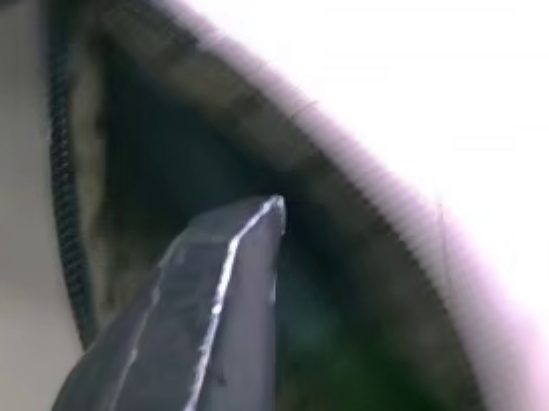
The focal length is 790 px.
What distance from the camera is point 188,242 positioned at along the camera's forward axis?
0.262ft

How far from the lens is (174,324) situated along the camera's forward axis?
0.070 meters

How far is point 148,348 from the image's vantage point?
0.223 feet

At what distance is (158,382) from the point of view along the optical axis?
65 mm

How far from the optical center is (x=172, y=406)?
63 millimetres

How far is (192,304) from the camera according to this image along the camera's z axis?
0.234 ft

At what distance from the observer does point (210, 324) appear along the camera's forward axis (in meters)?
0.069

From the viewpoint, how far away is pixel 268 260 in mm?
89
